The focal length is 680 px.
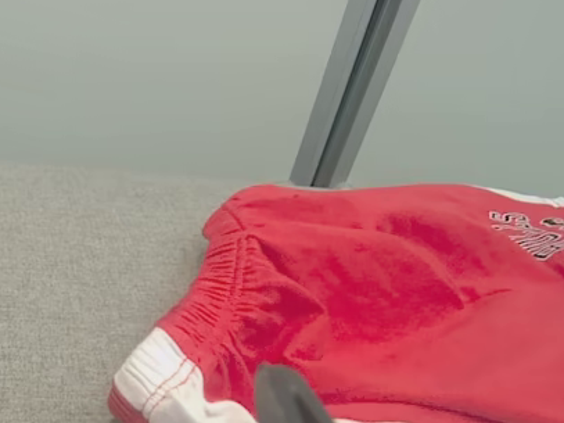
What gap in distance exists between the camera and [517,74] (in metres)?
0.79

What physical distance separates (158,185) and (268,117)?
0.34 metres

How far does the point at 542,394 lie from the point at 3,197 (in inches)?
9.68

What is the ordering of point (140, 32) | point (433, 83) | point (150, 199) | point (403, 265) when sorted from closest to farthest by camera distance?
point (403, 265)
point (150, 199)
point (140, 32)
point (433, 83)

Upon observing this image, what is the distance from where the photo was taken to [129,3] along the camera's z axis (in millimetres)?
614

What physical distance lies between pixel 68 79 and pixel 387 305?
45.3 cm

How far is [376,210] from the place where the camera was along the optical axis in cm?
30.6

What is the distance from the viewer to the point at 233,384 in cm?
19.5

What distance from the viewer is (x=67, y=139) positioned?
641mm

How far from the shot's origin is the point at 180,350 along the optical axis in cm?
18.4

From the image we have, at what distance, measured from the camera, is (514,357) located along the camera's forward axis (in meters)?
0.24

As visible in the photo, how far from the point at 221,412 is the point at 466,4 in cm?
64.1

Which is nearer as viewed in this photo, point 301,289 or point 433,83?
point 301,289

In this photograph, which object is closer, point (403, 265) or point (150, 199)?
point (403, 265)

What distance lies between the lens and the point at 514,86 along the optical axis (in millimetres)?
800

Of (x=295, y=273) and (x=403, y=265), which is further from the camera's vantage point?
(x=403, y=265)

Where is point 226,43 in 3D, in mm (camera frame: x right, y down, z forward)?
(-54, -151, 663)

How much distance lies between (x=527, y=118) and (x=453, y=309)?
1.930ft

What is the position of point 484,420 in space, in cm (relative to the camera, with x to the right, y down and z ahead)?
(6.0, 6.3, 21.2)

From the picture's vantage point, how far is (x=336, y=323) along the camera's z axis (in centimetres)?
24.3

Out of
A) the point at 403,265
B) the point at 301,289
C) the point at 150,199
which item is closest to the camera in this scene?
the point at 301,289

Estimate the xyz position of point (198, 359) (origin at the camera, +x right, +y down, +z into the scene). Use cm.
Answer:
(-2.2, 4.0, 18.5)
